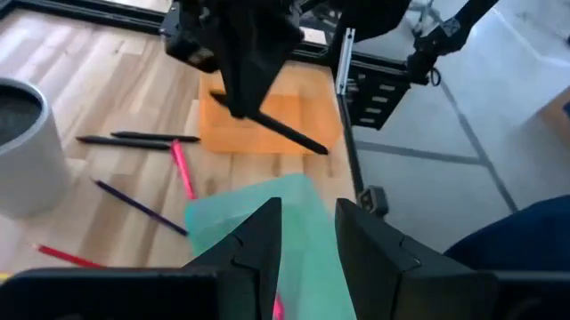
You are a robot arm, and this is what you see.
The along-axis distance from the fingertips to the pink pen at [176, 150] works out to 366 millimetres.
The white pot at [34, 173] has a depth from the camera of 334 millimetres.
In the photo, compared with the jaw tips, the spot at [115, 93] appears higher.
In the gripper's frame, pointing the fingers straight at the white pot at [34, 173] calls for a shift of 307 millimetres to the left and 71 millimetres down.
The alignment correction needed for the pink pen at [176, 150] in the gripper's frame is 197 millimetres to the left and 92 millimetres down.
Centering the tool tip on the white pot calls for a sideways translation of 307 millimetres to the left.
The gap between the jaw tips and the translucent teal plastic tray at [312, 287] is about 339 millimetres.
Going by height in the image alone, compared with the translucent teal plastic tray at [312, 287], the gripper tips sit higher.
